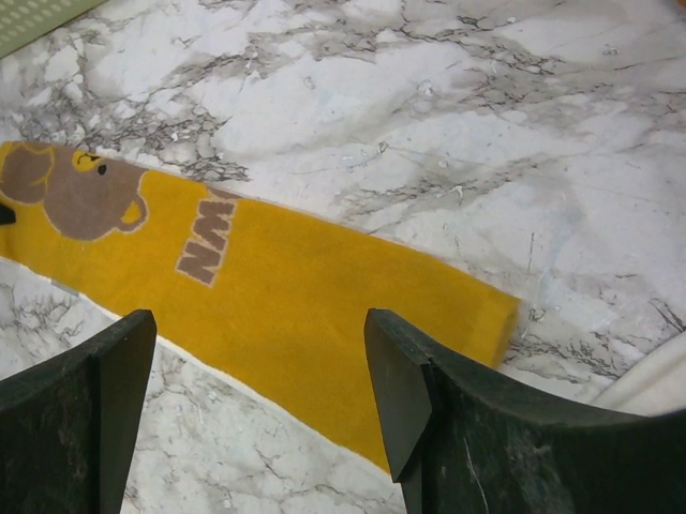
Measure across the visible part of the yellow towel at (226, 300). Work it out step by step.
True span ≈ 12.5 cm
Opposite edges: (198, 357), (274, 205)
Span in pixels = sqrt((274 - 198)^2 + (357 - 205)^2) = 170 px
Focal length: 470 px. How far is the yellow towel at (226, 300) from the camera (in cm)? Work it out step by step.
Distance = focal length * true span / span in pixels = 470 * 12.5 / 170 = 34.6 cm
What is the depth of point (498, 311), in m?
0.25
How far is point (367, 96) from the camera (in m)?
0.31
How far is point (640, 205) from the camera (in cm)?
23.2
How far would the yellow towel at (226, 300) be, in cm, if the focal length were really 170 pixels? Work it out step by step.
Distance = focal length * true span / span in pixels = 170 * 12.5 / 170 = 12.5 cm
